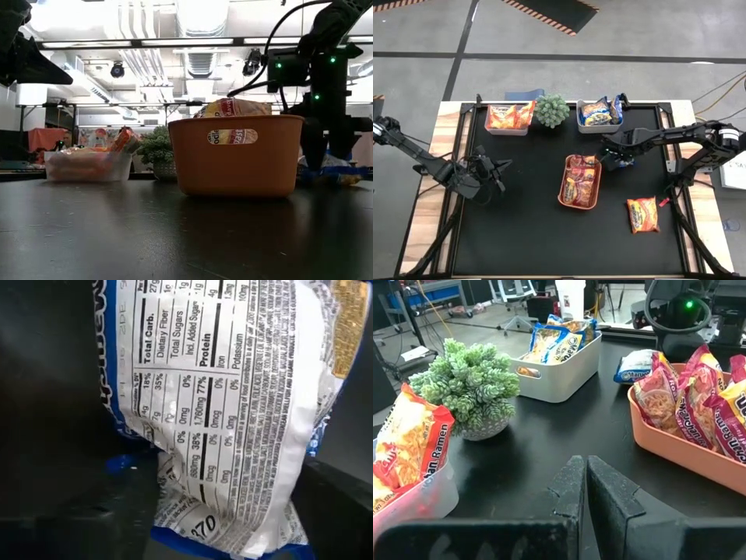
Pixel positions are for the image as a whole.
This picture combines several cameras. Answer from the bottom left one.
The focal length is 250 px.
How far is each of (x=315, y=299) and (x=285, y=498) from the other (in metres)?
0.066

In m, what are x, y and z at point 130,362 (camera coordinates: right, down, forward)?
(-0.018, -0.019, 0.082)

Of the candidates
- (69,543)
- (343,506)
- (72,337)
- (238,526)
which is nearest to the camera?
(69,543)

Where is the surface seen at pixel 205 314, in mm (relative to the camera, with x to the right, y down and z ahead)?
(6, -32, 76)

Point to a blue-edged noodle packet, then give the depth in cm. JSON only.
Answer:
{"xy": [238, 404], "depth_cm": 7.8}

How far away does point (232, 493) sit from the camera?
0.276 ft

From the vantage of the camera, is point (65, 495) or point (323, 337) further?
point (65, 495)

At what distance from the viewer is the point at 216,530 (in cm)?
9.3

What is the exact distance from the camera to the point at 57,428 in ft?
0.426

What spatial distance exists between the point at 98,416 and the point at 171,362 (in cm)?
6.5

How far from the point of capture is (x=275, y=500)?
0.279 feet

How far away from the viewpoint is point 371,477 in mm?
132

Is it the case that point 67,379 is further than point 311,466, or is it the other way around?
point 67,379

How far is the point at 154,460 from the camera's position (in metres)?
0.094

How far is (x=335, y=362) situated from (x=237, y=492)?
5.6cm

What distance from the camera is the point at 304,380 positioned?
0.076 meters

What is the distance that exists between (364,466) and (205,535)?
0.100m

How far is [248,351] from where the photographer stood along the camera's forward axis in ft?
0.247
